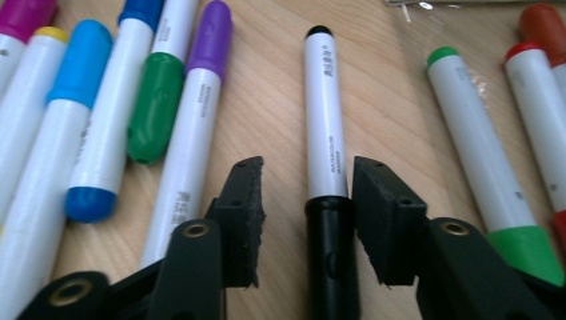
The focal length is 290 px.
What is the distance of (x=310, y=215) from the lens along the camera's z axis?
92mm

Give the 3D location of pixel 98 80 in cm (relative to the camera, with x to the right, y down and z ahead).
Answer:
(-7.5, -3.2, 11.7)

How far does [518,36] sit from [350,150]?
5.22 inches

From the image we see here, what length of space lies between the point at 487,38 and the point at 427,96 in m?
0.064

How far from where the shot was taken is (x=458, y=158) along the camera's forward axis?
127 millimetres

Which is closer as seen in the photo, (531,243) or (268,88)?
(531,243)

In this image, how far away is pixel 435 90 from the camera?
136 millimetres

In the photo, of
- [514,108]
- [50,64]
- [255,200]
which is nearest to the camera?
[255,200]

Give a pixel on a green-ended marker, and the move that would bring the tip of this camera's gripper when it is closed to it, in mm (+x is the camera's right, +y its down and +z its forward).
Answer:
[487,166], offset (70, -4, -2)

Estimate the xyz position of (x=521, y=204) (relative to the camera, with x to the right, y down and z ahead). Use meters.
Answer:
(0.084, 0.016, 0.101)

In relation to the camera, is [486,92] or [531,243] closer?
[531,243]

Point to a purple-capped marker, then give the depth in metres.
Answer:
(194, 112), 0.110 metres

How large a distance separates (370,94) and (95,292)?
129 millimetres

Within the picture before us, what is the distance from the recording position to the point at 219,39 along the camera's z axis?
12.8cm

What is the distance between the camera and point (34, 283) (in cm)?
8.5

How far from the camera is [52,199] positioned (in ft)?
0.309

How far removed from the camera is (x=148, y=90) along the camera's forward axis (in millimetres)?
114

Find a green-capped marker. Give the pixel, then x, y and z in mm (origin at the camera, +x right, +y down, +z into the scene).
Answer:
(156, 108), at (-48, -20, 110)

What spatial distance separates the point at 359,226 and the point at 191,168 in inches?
2.33

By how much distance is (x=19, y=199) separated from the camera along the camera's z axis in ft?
0.302

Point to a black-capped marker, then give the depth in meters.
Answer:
(327, 152), 0.110 meters
